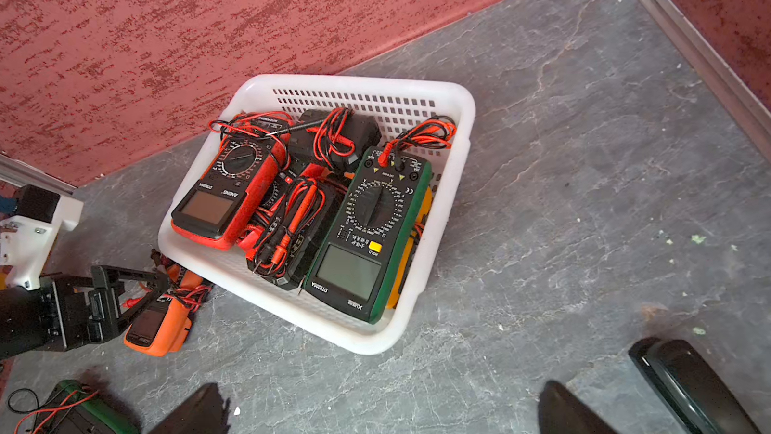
Input: Now find how far the black stapler at (684, 381) is from the basket at (402, 102).
Output: 33.6 centimetres.
Input: depth from camera for the black stapler at (684, 381)
Output: 23.4 centimetres.
Input: How long is the green multimeter at (353, 273) in reality?
Output: 16.9 centimetres.
Input: Can you tell me whether the red multimeter at (212, 215) or the green multimeter at (353, 273) is closer to the camera?
Output: The green multimeter.
